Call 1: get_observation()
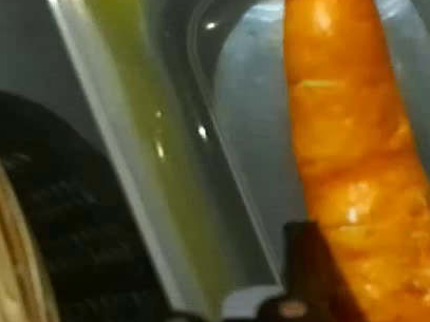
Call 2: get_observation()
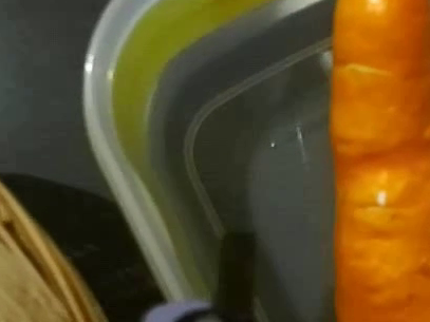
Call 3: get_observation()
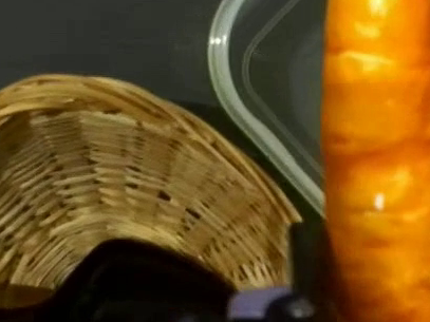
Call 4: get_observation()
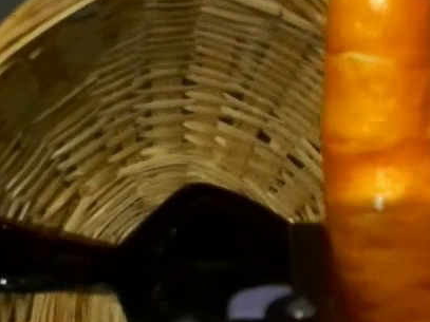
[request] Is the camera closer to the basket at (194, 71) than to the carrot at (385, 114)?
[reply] No.
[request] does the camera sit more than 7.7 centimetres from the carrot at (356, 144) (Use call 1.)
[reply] Yes.
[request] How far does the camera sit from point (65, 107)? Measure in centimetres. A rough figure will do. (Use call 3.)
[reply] 25
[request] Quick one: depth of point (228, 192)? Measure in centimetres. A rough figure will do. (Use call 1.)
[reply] 21
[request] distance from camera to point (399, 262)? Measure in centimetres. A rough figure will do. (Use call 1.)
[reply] 16
